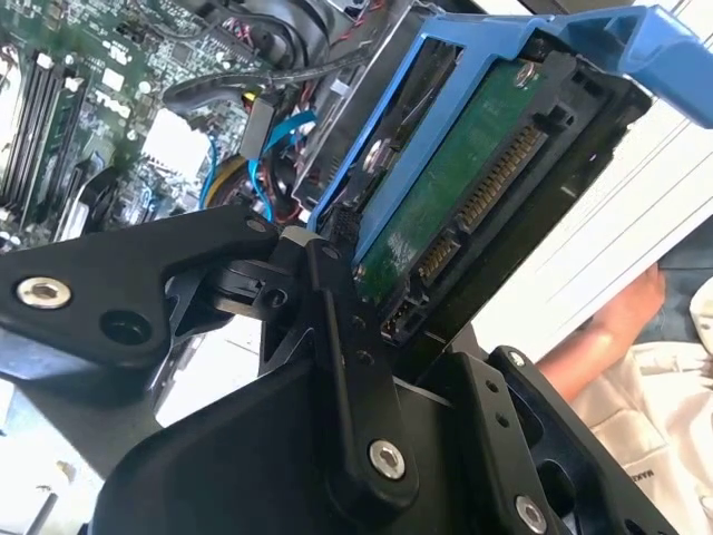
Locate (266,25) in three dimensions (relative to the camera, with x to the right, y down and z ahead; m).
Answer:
(-0.062, -0.169, 0.305)

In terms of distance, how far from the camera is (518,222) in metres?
0.09

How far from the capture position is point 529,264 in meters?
0.45

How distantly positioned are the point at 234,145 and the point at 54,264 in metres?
0.31

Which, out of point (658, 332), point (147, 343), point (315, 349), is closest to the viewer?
point (147, 343)

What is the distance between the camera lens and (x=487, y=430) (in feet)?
0.26

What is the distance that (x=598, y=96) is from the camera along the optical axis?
8.2 centimetres

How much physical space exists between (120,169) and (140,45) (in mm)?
103

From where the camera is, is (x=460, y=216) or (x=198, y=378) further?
(x=198, y=378)

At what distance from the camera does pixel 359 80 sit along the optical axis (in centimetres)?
22.0

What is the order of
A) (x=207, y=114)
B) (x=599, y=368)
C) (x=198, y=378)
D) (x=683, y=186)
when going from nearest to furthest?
(x=198, y=378), (x=207, y=114), (x=683, y=186), (x=599, y=368)

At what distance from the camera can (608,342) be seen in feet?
1.87

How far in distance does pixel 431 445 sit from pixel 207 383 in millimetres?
253

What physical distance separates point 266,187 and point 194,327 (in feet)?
0.68

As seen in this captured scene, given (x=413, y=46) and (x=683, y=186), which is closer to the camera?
(x=413, y=46)

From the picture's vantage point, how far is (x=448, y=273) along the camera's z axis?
4.02 inches

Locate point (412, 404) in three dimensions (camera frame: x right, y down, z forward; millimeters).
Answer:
(11, 27, 88)

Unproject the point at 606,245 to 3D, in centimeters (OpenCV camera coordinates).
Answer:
(25.1, -2.1, 43.7)

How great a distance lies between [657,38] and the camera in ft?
0.23

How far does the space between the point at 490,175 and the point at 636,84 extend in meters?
0.03

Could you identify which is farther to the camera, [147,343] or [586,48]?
[586,48]

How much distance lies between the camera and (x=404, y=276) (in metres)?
0.11

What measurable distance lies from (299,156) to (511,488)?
9.96 inches
